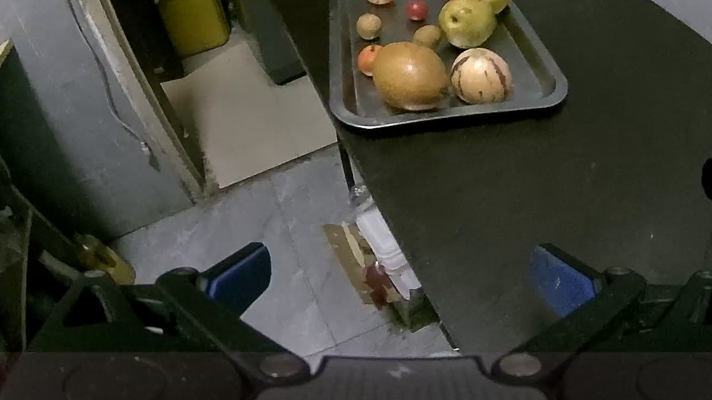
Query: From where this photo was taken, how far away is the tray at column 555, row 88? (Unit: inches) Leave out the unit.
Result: 13.1
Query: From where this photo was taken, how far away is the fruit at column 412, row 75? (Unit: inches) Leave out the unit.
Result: 11.8
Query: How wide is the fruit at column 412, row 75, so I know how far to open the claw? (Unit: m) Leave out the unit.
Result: 0.057
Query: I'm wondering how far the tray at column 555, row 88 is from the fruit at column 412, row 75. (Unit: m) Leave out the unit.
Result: 0.130
